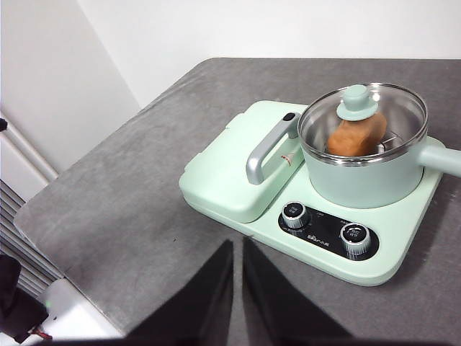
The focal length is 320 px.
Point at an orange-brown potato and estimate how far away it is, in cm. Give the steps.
Location: (356, 138)
Endpoints: (327, 143), (384, 130)
Apparent span = √((384 − 327)² + (143 − 130)²) = 58 px
Real span ≈ 7.7 cm
Distance = focal length × real span ÷ apparent span = 320 × 7.7 ÷ 58 = 42.5 cm
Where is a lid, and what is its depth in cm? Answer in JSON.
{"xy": [404, 109], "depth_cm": 42.6}
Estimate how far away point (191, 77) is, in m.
1.055
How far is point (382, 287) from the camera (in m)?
0.403
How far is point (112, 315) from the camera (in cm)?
50.0
